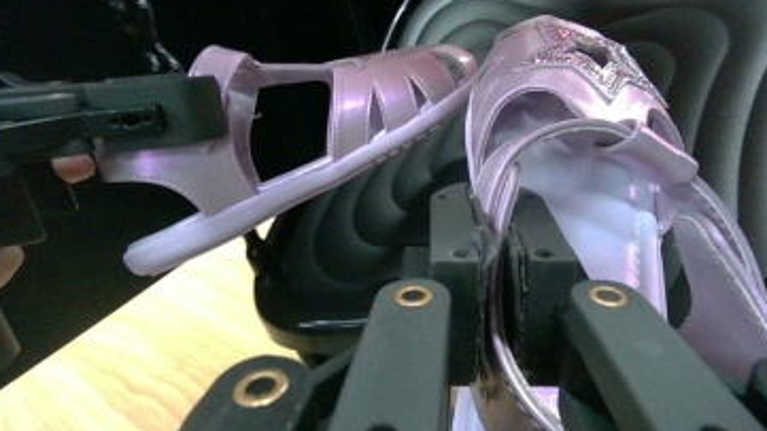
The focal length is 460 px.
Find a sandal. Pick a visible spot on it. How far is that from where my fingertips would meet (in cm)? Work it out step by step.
Where the fingertips would meet: at (479, 230), depth ≈ 11.2 cm
Sandal: at (402, 88), depth ≈ 19.3 cm
Forward = object depth − fingertip depth = 19.3 − 11.2 = 8.1 cm
Right of the fingertips ≈ -2.5 cm
Down from the fingertips ≈ -5.3 cm
Distance = √(forward² + right² + down²) = √(8.1² + (-2.5)² + (-5.3)²) = 10.0 cm
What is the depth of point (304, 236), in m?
0.288
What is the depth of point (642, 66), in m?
0.242
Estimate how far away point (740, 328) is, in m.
0.113
